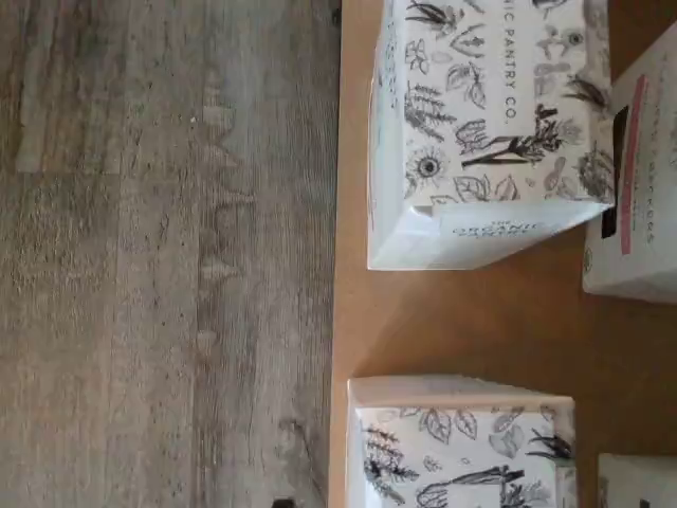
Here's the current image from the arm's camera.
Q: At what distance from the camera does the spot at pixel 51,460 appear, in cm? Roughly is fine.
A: Around 43 centimeters.
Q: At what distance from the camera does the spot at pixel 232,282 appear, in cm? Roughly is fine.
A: Around 44 centimeters.
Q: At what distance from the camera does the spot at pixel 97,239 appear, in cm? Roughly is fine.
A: Around 44 centimeters.
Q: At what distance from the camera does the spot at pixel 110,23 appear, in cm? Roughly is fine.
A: Around 46 centimeters.
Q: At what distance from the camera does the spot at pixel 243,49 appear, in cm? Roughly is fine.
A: Around 46 centimeters.
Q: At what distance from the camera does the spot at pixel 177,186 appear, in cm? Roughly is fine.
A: Around 45 centimeters.
